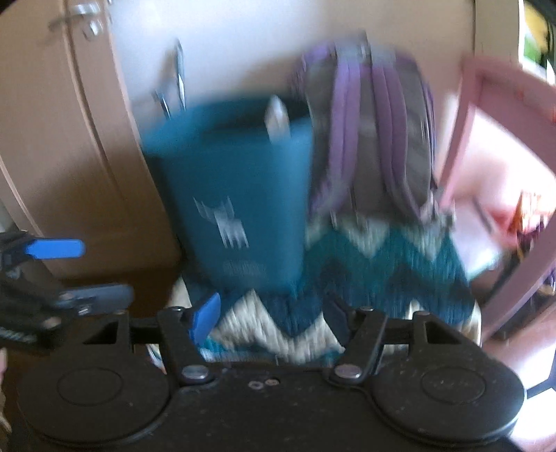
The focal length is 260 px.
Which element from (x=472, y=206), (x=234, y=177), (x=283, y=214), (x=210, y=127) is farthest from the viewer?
(x=472, y=206)

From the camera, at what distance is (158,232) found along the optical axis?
2.947ft

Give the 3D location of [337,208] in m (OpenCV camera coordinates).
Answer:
(0.145, -0.061, 0.567)

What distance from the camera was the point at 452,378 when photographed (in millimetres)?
45

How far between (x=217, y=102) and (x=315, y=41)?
0.334m

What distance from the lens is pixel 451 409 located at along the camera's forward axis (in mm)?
35

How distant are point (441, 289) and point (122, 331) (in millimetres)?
520

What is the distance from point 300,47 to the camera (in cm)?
52.2

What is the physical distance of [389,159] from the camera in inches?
19.25

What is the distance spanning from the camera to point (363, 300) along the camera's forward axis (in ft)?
1.404

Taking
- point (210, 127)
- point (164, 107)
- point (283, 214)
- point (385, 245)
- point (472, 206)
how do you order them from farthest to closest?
point (472, 206) > point (164, 107) > point (385, 245) > point (210, 127) > point (283, 214)

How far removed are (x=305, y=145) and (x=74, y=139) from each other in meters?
0.760

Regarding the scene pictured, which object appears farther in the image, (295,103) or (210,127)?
(210,127)

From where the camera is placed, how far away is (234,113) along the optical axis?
1.414 feet

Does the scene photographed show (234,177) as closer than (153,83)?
Yes

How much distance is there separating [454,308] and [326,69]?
0.566m

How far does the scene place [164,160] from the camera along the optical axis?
0.261 m

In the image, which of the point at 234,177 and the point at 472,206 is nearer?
the point at 234,177

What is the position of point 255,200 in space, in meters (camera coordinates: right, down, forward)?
(-0.020, -0.041, 0.299)

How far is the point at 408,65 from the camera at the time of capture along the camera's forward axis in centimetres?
43.8

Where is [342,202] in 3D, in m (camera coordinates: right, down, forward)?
(0.153, -0.074, 0.560)

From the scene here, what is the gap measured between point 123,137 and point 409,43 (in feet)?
2.738

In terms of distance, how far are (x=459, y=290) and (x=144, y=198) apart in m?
0.923
